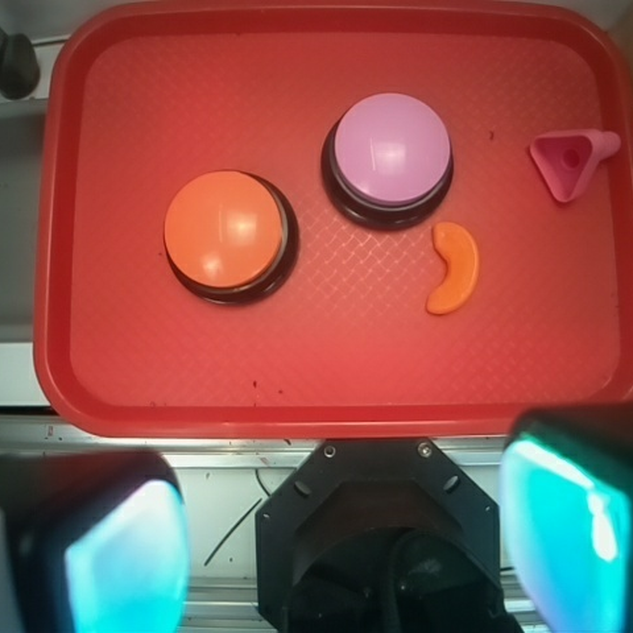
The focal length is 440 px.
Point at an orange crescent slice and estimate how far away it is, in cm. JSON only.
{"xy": [452, 267], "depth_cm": 28.8}
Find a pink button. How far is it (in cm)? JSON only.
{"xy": [391, 149], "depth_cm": 26.1}
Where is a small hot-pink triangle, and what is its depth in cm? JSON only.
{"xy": [571, 160], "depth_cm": 28.6}
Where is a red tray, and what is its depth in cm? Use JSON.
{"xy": [340, 381], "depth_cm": 28.8}
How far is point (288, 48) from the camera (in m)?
0.298
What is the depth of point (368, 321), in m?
0.290
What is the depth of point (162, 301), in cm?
28.8
